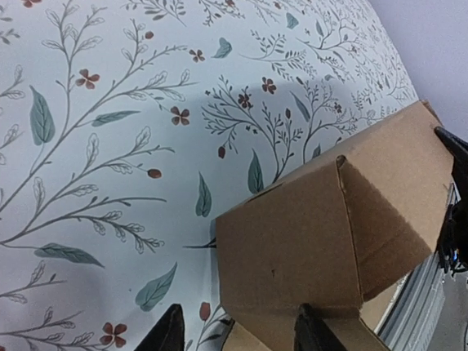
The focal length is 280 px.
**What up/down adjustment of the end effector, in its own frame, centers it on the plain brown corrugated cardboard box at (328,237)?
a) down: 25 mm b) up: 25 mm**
b)

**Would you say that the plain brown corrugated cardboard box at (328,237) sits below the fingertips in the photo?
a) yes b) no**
b)

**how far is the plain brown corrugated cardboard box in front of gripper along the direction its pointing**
17 mm

